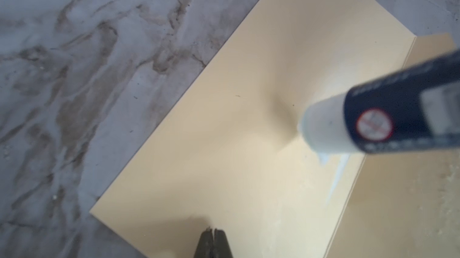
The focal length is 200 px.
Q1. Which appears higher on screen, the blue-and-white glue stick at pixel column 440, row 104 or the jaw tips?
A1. The blue-and-white glue stick at pixel column 440, row 104

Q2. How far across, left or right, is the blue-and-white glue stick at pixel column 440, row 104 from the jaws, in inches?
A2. 2.2 inches right

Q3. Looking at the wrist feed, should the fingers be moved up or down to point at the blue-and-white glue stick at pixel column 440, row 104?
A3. Up

